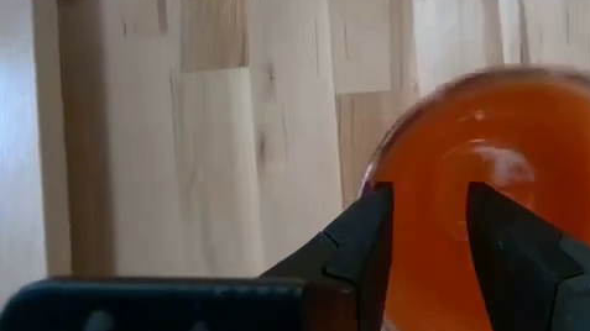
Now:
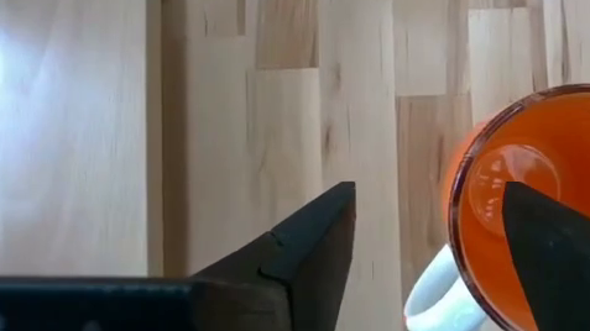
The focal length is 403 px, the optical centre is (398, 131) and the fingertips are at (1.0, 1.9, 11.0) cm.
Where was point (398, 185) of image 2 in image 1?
[342, 193]
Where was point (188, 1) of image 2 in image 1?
[103, 0]
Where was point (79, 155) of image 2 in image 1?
out of view
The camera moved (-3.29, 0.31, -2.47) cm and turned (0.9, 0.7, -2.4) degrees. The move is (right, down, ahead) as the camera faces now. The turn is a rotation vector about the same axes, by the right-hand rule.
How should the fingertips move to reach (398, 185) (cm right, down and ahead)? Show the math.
Match in image 1: (342, 193)
Lens distortion: small
Corrected for the turn = (342, 193) rotated by (-0.9, -0.7, 2.4) degrees = (334, 197)
Shift in x = 334 - 398 = -64 px
Pixels from centre = 334 - 398 = -64 px
Depth = (focal length · move right - pixels from centre · move ahead) / shift = (403 · (-3.29) - (-64) · (-2.47)) / (-64) = (-1325.87 - 158.08) / (-64) = -1483.95 / (-64) = 23.2 cm
Right of the camera = (x - centre x) · depth / focal length = (398 - 398) · 23.2 / 403 = 0.0 cm
Down from the camera = (y - centre y) · depth / focal length = (185 - 131) · 23.2 / 403 = 3.1 cm
From the fingertips = (right, down, depth) - fingertips = (0.0, 3.1, 23.2) - (1.0, 1.9, 11.0) = (-1.0, 1.2, 12.2) cm
Between the fingers? no
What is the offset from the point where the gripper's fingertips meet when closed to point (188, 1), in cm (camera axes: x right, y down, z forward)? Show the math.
Match in image 1: (103, 0)
Lens distortion: small
Corrected for the turn = (103, 0) rotated by (-0.9, -0.7, 2.4) degrees = (103, -7)
Shift in x = 103 - 188 = -85 px
Pixels from centre = 103 - 398 = -295 px
Depth = (focal length · move right - pixels from centre · move ahead) / shift = (403 · (-3.29) - (-295) · (-2.47)) / (-85) = (-1325.87 - 728.65) / (-85) = -2054.52 / (-85) = 24.2 cm
Right of the camera ≈ -12.8 cm
Down from the camera ≈ -7.9 cm
From the fingertips = (right, down, depth) - fingertips = (-12.8, -7.9, 24.2) - (1.0, 1.9, 11.0) = (-13.8, -9.8, 13.2) cm
Between the fingers? no
